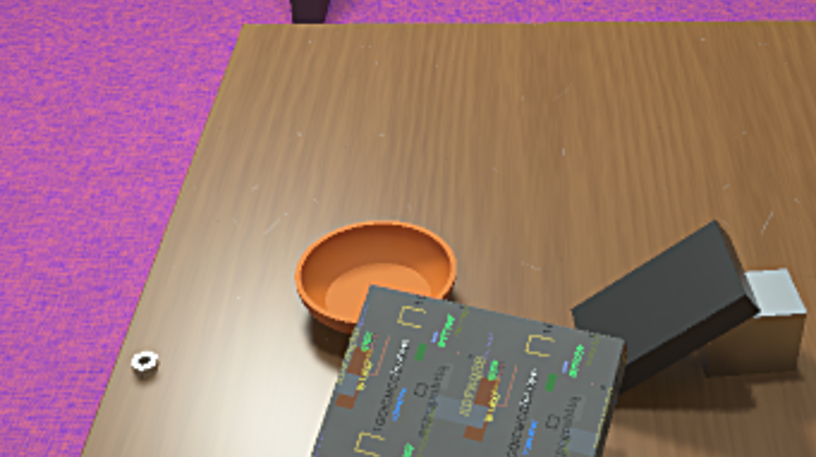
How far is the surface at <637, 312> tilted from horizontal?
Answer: 36°.
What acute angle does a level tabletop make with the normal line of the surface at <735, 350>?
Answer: 0°.
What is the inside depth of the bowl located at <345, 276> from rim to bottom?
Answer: 26 millimeters.
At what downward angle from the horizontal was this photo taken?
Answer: 37°.
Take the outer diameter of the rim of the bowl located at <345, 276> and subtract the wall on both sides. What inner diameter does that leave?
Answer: 109 millimeters.
